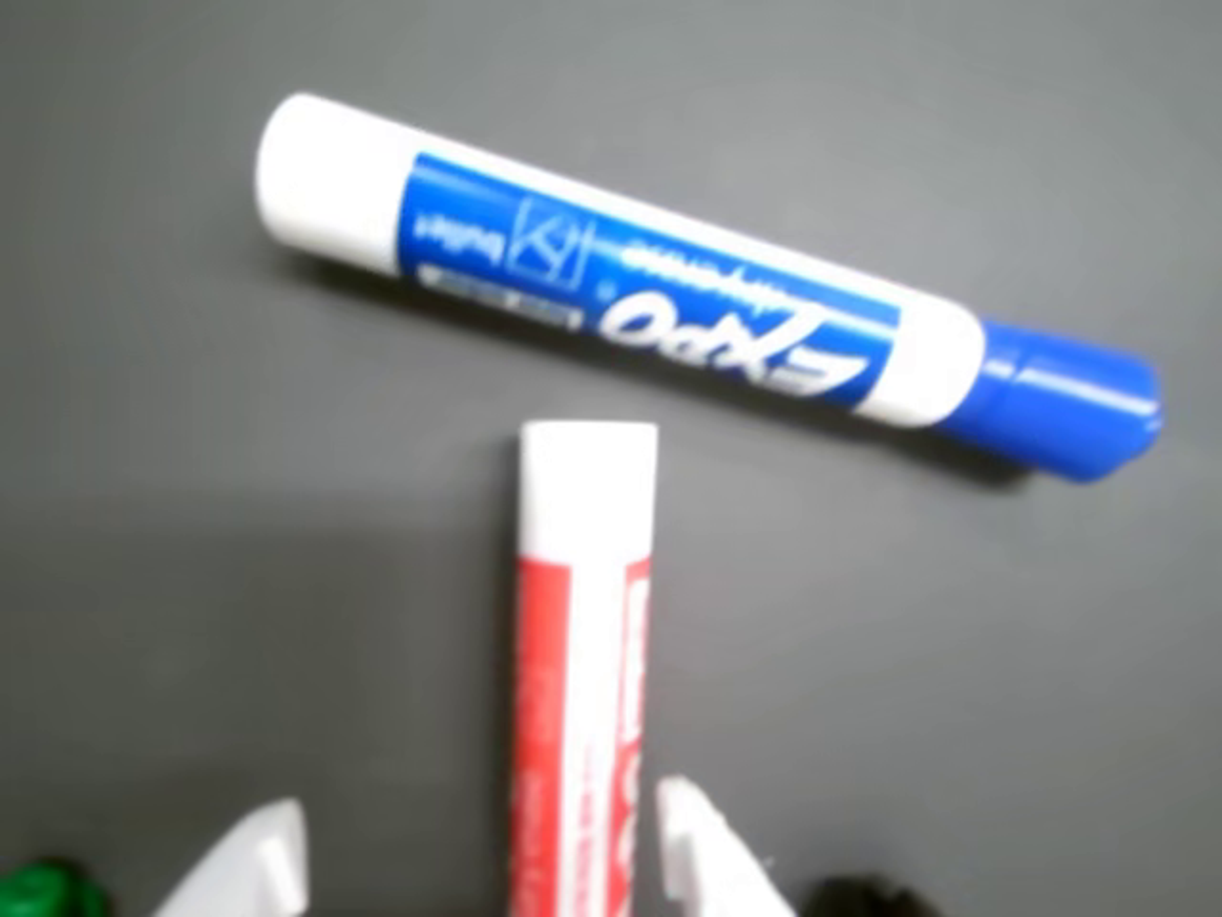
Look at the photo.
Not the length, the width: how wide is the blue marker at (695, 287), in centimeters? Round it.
2
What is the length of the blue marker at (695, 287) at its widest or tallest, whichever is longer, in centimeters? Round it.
12
